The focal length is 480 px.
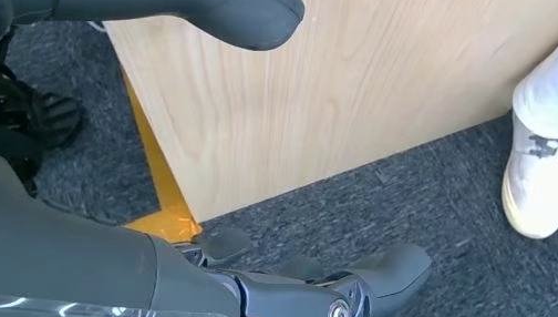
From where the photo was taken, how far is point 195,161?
19.87 inches

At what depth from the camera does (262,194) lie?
0.70 m

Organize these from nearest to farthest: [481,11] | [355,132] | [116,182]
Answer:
[481,11]
[355,132]
[116,182]

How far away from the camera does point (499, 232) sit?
2.347ft

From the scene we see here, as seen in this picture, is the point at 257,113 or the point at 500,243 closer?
the point at 257,113

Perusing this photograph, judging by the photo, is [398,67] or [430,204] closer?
[398,67]

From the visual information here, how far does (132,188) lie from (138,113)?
12.0 cm

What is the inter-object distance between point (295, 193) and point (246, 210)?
0.252ft

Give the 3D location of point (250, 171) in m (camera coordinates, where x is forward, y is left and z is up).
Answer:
(0.590, 0.034, -0.015)

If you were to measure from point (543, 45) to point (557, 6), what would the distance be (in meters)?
0.10

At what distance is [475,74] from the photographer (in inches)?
22.37

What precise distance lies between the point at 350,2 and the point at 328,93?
0.439 ft

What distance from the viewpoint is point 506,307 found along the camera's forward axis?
0.68 metres

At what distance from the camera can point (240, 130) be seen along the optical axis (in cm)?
47.8

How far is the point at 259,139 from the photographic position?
0.51m

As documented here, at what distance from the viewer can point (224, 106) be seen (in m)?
0.42

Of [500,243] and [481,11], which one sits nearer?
[481,11]

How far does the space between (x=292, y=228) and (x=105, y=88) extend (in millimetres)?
373

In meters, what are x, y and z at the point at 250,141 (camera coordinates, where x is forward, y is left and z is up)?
(0.508, 0.029, 0.019)

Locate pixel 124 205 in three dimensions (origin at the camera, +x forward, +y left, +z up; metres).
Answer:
(0.710, 0.224, -0.068)

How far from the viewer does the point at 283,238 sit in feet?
2.30

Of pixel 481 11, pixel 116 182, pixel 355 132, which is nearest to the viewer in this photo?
pixel 481 11

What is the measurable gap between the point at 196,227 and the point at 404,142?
1.095ft
